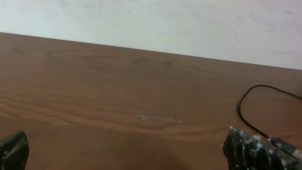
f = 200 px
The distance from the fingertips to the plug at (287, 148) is 0.364 m.
